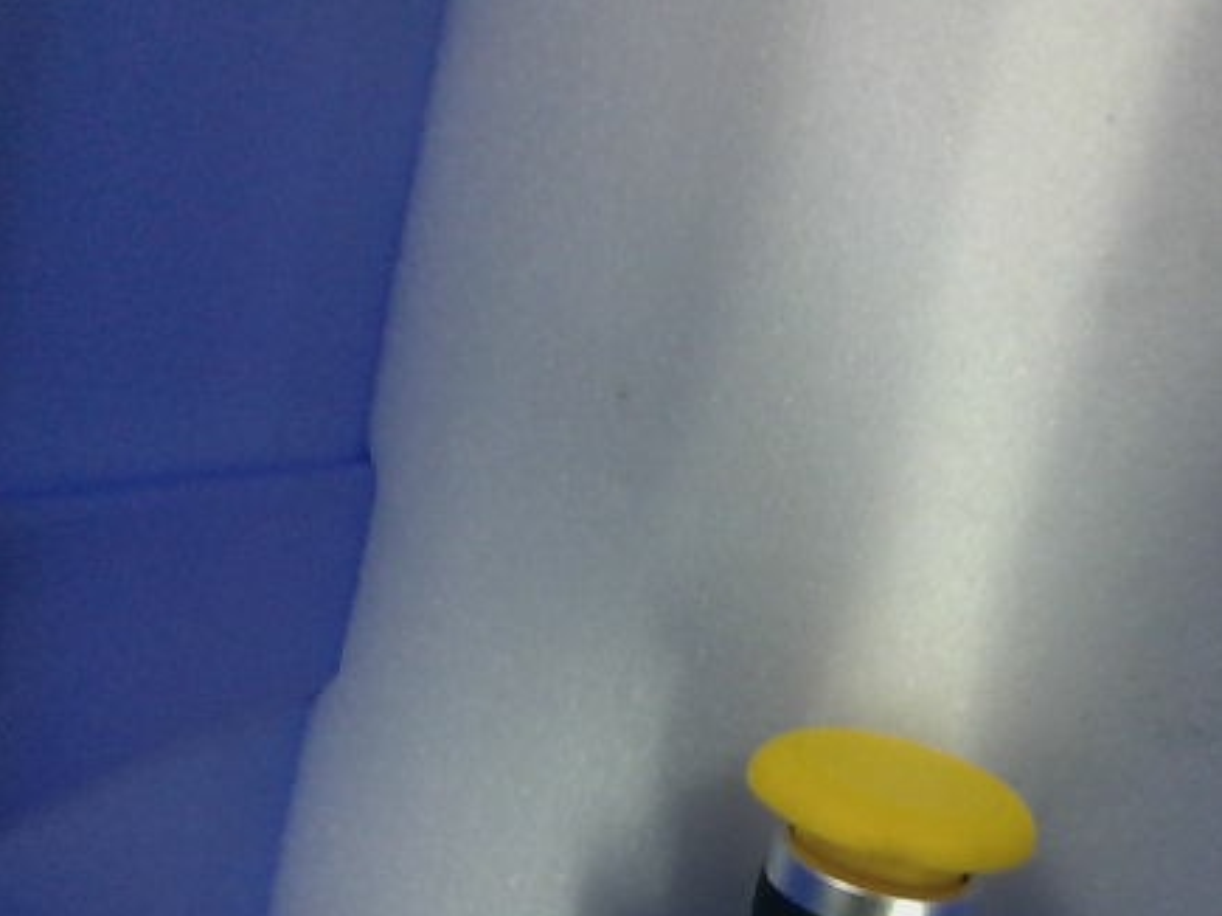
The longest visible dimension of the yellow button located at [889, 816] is 1.6 in.
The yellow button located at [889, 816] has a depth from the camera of 6.9 in.
